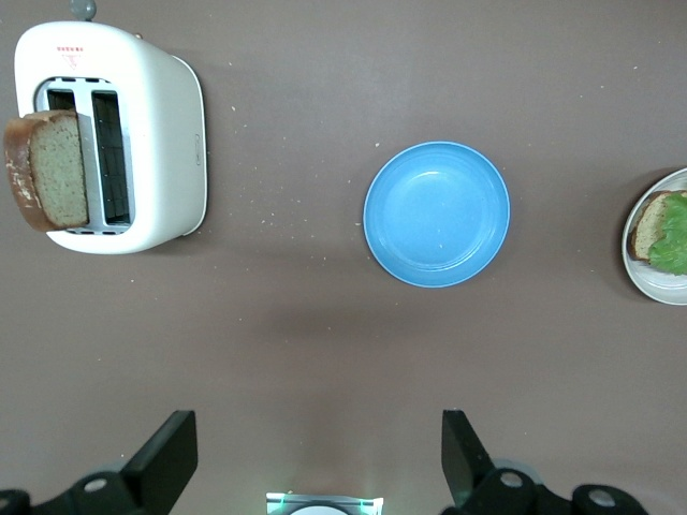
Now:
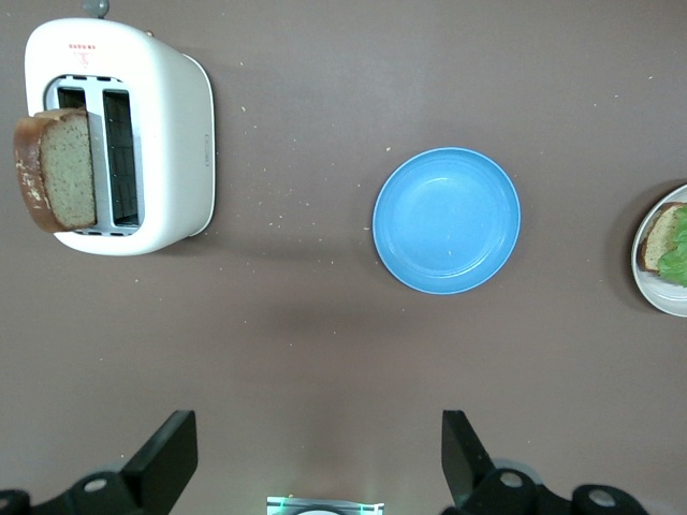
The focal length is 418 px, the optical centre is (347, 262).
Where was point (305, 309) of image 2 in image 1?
[299, 305]
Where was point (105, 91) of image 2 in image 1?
[94, 92]
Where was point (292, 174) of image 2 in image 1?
[283, 171]
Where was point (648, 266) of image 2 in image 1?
[639, 255]
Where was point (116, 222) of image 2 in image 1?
[108, 221]
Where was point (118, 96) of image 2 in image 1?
[107, 97]
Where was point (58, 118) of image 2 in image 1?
[47, 119]
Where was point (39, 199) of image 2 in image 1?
[29, 198]
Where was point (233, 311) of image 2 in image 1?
[228, 309]
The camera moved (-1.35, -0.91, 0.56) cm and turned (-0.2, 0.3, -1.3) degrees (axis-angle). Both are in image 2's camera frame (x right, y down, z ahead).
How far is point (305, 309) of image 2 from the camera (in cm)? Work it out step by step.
Match in image 1: (299, 305)
Lens distortion: small
Without the rotation = (299, 305) rotated by (0.2, -0.3, 1.3) degrees = (296, 302)
Disparity in x = 296 - 305 = -9 px, too small to triangulate
Estimated depth ≈ 60.9 cm
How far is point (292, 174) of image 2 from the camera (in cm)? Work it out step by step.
Match in image 1: (283, 171)
Lens distortion: small
Without the rotation = (283, 171) rotated by (0.2, -0.3, 1.3) degrees = (283, 168)
Disparity in x = 283 - 292 = -9 px, too small to triangulate
Estimated depth ≈ 56.1 cm
